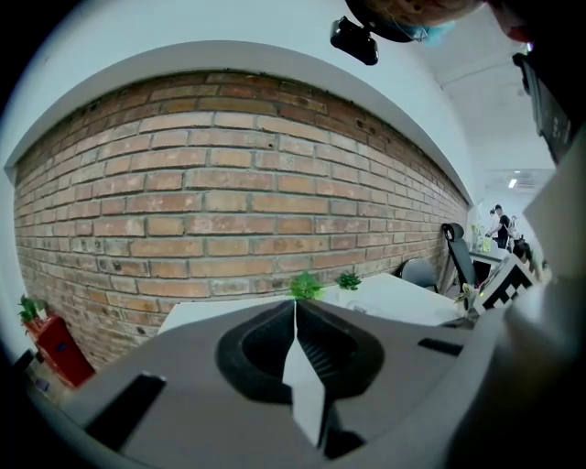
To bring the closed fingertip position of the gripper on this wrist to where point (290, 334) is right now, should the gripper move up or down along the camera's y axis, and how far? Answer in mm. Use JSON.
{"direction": "down", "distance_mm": 27}

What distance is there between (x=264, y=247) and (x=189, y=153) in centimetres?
31.5

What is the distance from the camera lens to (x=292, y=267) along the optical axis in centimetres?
39.7

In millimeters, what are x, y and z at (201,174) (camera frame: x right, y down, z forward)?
(-226, -147, 289)

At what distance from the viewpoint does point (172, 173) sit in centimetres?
26.2

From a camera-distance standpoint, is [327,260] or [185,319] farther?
[327,260]

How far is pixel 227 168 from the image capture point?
1.013 ft

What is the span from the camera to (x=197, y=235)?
0.994ft

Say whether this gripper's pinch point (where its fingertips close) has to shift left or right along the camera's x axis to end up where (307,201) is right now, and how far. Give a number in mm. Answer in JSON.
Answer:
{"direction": "right", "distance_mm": 31}

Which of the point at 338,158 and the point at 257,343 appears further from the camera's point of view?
the point at 338,158

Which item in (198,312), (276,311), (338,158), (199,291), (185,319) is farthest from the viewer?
(338,158)

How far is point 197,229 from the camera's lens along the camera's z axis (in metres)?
0.301

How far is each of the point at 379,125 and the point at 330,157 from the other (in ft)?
1.168

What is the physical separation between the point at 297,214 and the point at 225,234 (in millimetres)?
198

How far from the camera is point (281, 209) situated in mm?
367

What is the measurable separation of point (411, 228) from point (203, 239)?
90.1cm

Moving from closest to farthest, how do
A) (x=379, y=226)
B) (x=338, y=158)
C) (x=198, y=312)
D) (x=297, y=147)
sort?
(x=198, y=312) < (x=297, y=147) < (x=338, y=158) < (x=379, y=226)

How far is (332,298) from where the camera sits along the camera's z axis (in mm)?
384

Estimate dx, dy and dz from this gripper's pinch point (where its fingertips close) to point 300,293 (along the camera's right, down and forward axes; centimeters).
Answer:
(0.8, 8.2, 18.7)

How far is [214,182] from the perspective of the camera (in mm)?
302

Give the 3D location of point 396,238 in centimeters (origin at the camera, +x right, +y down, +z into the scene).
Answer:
(48.3, 2.2, 56.0)

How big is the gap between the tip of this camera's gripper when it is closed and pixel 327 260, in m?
0.343

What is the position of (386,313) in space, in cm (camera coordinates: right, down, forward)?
(24.6, 21.1, 29.4)

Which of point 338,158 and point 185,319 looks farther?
point 338,158

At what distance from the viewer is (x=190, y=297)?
1.012 feet

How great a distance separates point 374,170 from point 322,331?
577 mm

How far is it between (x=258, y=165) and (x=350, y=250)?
397mm
